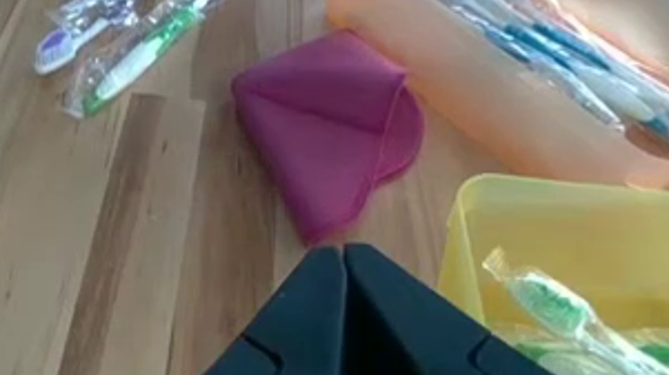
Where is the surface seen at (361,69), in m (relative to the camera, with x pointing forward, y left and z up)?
(0.409, -0.014, 0.067)

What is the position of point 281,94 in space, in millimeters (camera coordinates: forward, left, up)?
(408, 31, 54)

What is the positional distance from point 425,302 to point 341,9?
40.7 centimetres

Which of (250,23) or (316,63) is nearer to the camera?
(316,63)

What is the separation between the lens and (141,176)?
0.369 m

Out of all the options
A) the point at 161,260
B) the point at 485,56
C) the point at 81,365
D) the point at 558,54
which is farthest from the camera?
the point at 558,54

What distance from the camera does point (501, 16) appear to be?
18.96 inches

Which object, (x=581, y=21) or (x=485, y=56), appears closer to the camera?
(x=485, y=56)

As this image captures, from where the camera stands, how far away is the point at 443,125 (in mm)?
435

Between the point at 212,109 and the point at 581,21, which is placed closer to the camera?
the point at 212,109

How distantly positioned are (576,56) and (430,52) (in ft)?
0.350

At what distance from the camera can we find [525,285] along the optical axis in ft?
0.986

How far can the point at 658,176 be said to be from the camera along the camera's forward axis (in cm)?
36.6

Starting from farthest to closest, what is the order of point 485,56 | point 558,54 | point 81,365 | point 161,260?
point 558,54
point 485,56
point 161,260
point 81,365

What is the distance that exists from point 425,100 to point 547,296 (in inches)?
7.10

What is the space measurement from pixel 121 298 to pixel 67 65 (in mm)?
167

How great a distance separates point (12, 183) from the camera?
0.351m

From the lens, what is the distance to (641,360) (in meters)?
0.292

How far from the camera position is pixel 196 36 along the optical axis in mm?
452

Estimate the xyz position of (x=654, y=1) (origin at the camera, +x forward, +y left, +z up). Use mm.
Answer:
(510, -222, 131)

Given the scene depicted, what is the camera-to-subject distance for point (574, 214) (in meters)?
0.326

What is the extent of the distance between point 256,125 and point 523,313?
0.170m

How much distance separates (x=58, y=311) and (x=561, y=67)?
1.052 ft
